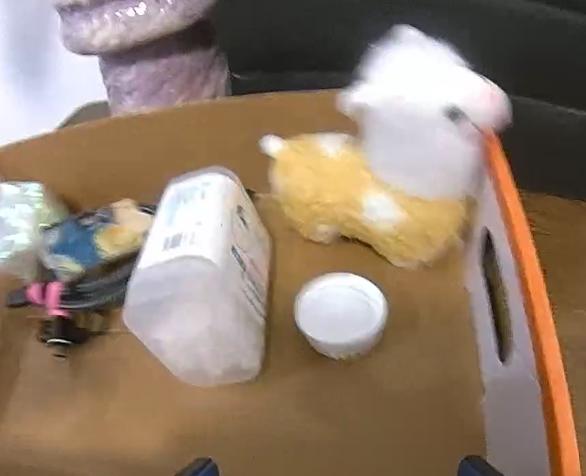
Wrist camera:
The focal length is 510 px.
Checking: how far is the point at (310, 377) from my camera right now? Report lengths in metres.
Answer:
The point at (310, 377) sits about 0.218 metres away.
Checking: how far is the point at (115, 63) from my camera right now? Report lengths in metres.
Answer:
The point at (115, 63) sits about 0.341 metres away.
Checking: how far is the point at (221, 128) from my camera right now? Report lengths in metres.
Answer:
The point at (221, 128) sits about 0.283 metres away.
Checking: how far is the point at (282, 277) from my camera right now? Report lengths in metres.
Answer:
The point at (282, 277) sits about 0.264 metres away.
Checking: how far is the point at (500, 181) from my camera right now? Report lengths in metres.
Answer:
The point at (500, 181) sits about 0.193 metres away.
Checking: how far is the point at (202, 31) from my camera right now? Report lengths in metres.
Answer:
The point at (202, 31) sits about 0.348 metres away.
